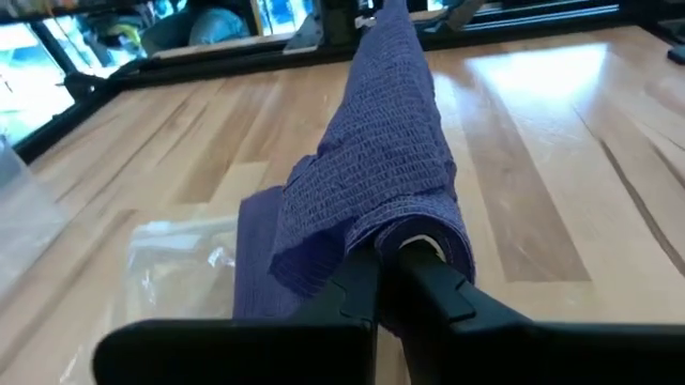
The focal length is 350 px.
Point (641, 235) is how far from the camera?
20.3 cm
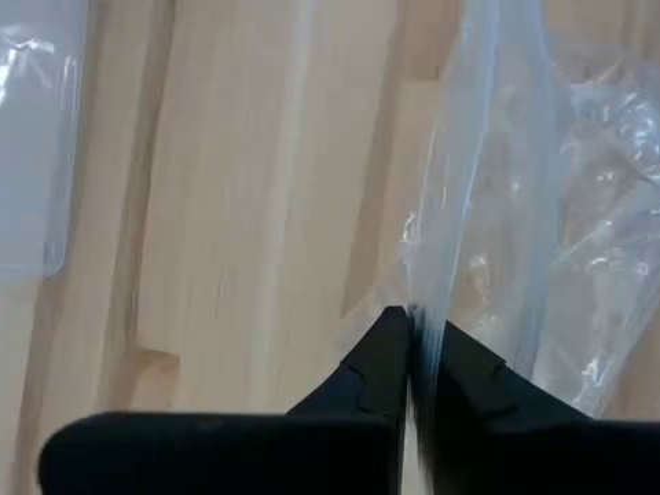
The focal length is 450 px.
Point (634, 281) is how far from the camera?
16.7 cm
